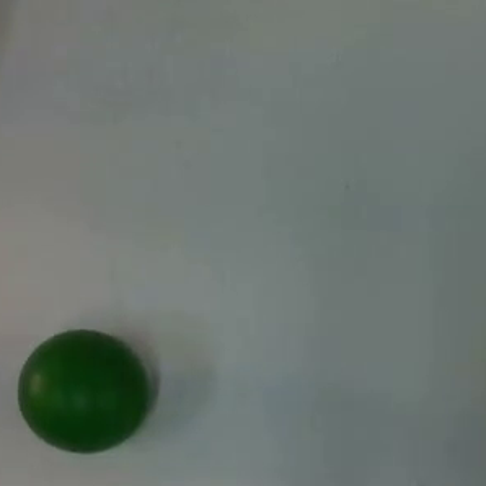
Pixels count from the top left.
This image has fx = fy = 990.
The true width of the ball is 44 millimetres.
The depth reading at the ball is 345 millimetres.
